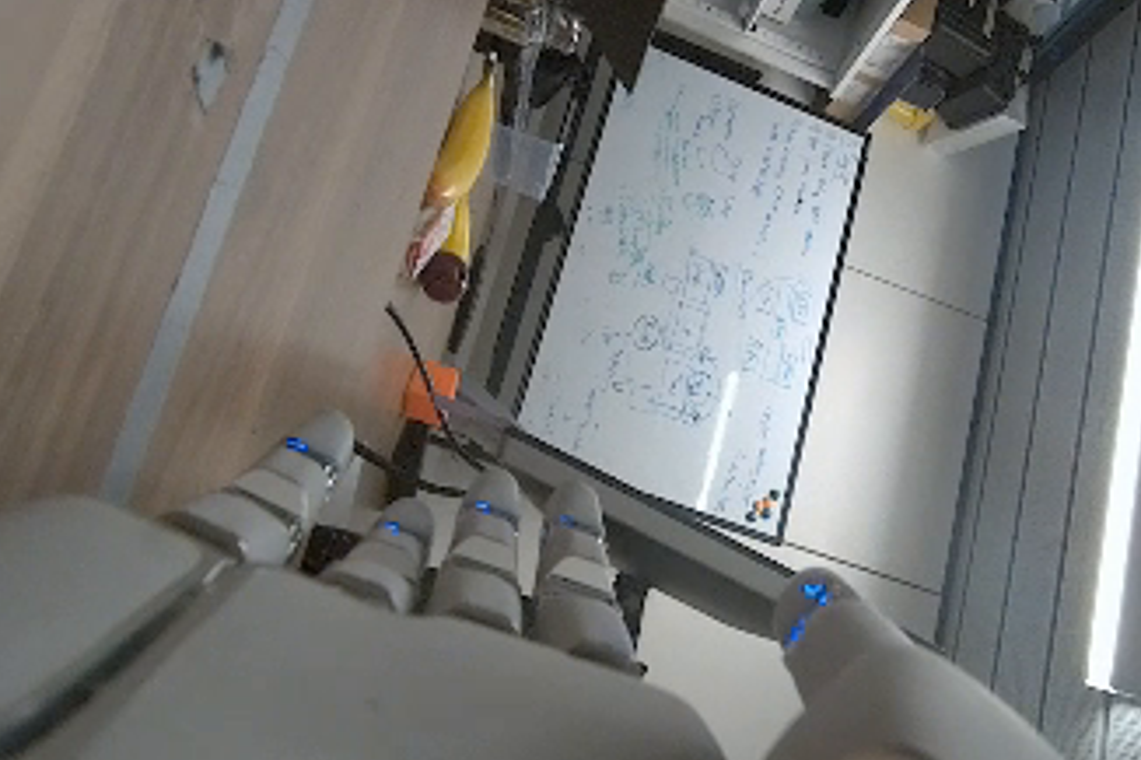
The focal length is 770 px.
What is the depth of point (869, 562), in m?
2.311
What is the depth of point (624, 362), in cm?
203.5
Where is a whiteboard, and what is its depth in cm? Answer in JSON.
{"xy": [670, 380], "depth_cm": 205.3}
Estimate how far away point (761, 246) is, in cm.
213.9
